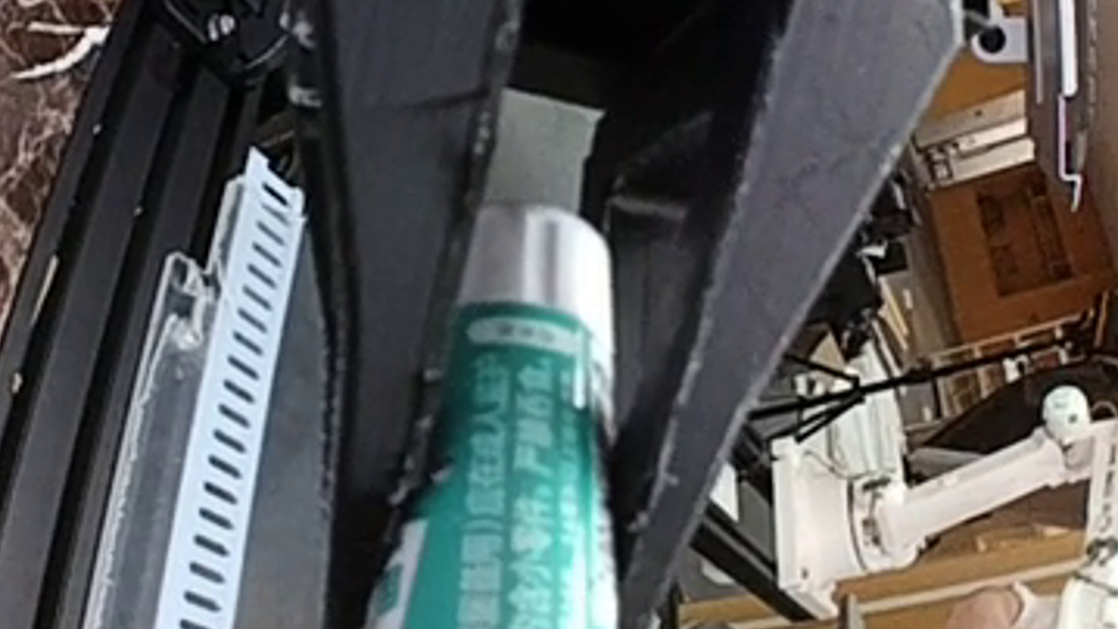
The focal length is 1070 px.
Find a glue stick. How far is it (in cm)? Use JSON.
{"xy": [496, 608], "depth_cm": 8.7}
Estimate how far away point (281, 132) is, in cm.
49.2
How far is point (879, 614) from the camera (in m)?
1.931
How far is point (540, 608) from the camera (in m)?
0.088
